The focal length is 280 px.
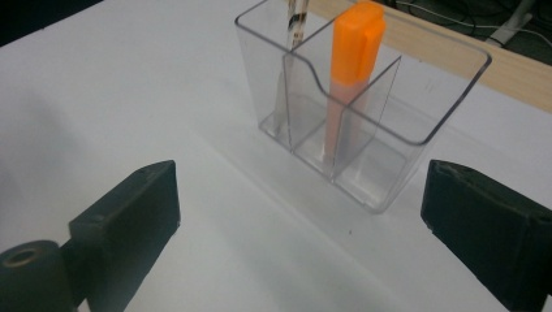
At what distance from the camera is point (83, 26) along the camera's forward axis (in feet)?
1.20

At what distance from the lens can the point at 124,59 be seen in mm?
322

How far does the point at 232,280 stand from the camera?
7.19 inches

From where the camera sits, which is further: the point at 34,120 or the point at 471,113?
the point at 34,120

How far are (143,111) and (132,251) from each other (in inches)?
9.28

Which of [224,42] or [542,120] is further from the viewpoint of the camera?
[224,42]

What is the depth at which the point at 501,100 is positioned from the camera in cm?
24.7

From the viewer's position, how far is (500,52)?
0.31 m

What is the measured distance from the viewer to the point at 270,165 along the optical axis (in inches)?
9.04

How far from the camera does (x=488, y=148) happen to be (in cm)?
22.2

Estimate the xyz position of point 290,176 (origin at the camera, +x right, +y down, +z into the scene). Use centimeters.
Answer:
(1.3, 1.6, 22.3)

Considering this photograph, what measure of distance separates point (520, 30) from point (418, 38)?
145.2cm

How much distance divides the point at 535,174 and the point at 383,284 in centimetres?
14.5

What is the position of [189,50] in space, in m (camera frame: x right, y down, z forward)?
(-0.098, -0.122, 0.322)

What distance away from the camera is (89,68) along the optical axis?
0.32 m

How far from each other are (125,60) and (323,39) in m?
0.25

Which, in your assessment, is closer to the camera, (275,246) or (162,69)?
(275,246)
